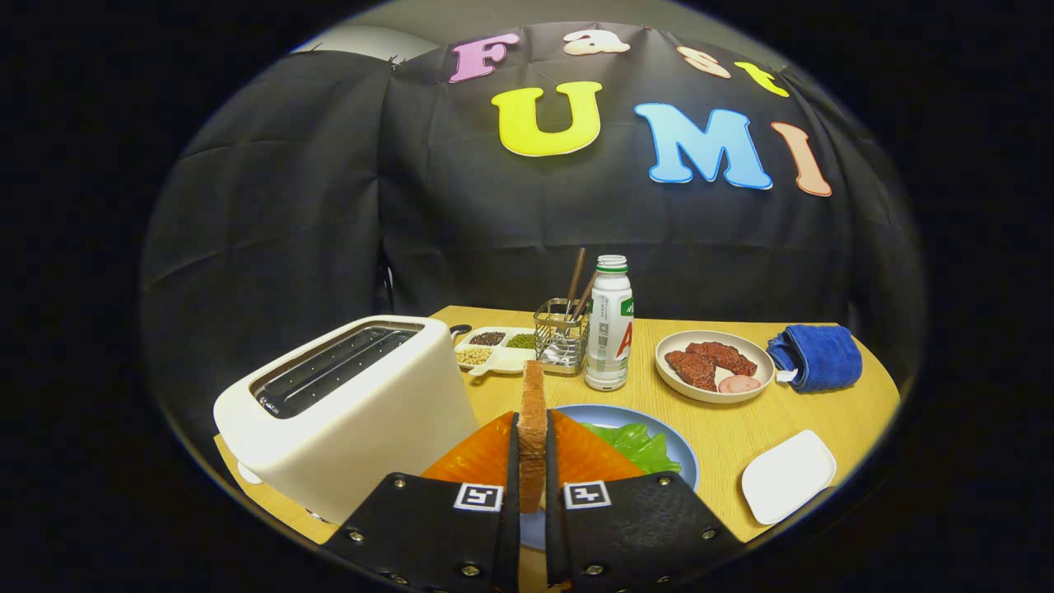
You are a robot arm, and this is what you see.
Please work out how wide the white bottle seen at x=609, y=343 is. Measure in inches. No need to be exact.
2 inches wide.

How far back from the lens is the white toaster seen at x=349, y=413? Measure in inches. No need to be exact.
Its depth is about 4 inches.

